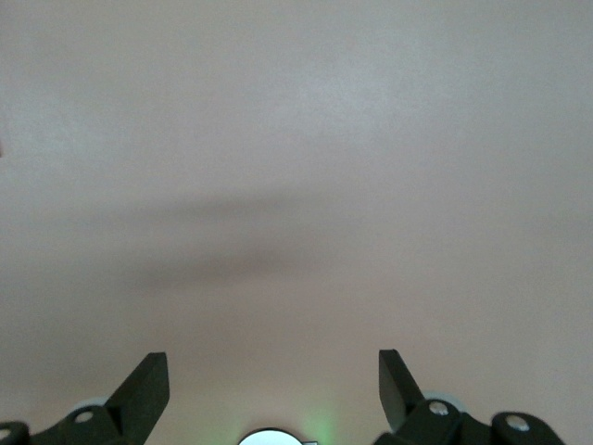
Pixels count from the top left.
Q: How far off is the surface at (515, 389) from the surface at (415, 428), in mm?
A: roughly 724 mm
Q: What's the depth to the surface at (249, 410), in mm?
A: roughly 676 mm
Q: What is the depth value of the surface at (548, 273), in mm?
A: roughly 612 mm
